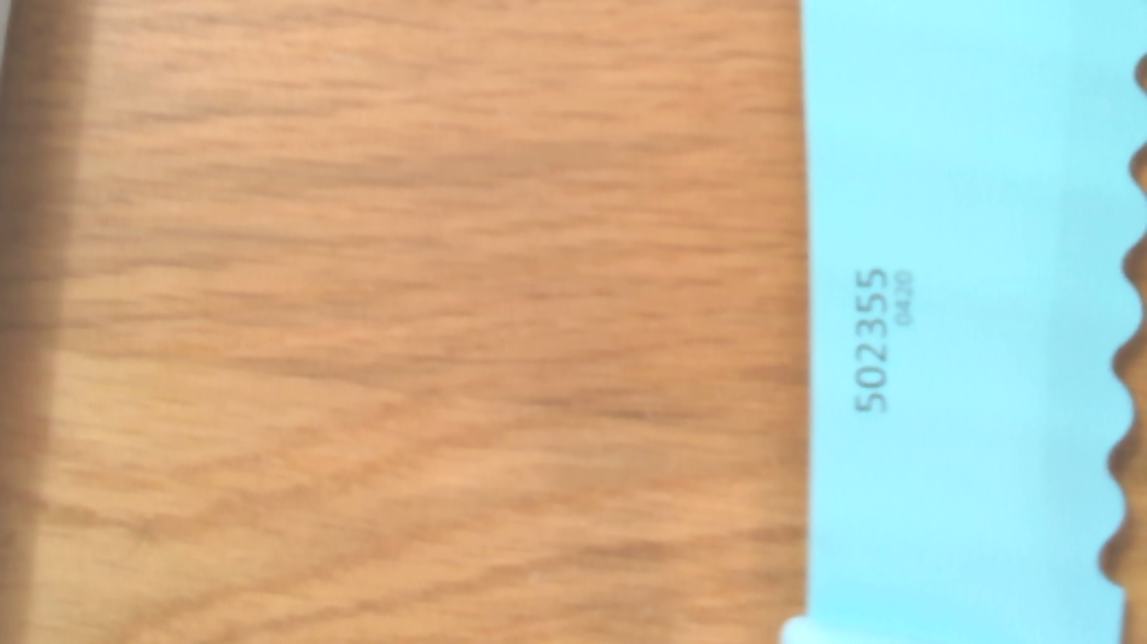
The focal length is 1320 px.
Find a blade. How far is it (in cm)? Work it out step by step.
Position in the image: (964, 82)
Opposite edges: (808, 164), (1130, 173)
Apparent span = √((1130 − 808)² + (173 − 164)²) = 322 px
Physical span ≈ 3.7 cm
Distance = focal length × physical span ÷ apparent span = 1320 × 3.7 ÷ 322 = 15.2 cm
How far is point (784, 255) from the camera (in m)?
0.154
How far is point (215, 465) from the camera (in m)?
0.151
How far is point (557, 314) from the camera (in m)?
0.153
